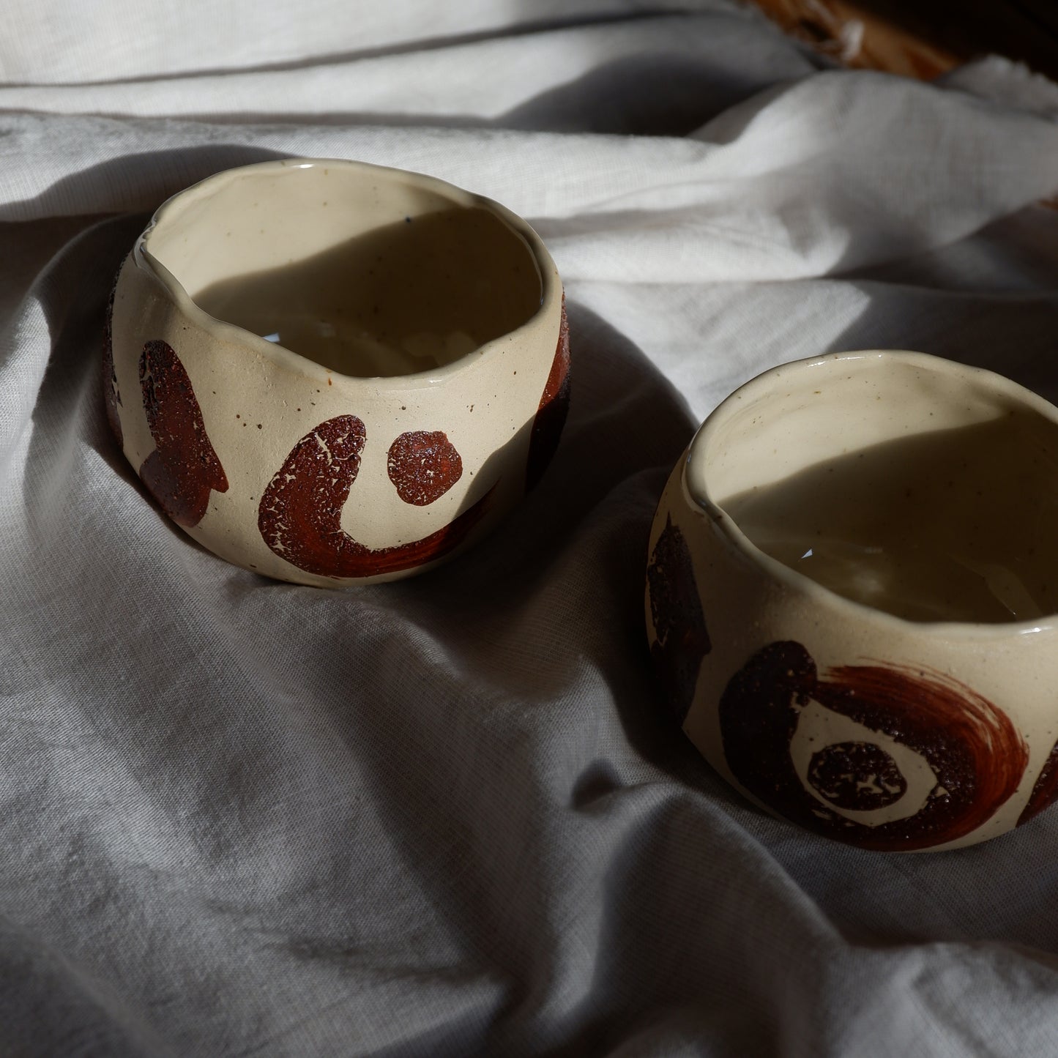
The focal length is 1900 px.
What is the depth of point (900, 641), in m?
0.346
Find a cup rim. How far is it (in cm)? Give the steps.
Pixel: (297, 358)
Opposite edges: (132, 250), (561, 291)
Size in pixels = √((561 - 132)² + (291 - 250)²) = 431 px
Actual size ≈ 9.2 cm
Depth = focal length · actual size / size in pixels = 1900 · 9.2 / 431 = 40.6 cm
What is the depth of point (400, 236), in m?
0.466
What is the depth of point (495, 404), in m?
0.402
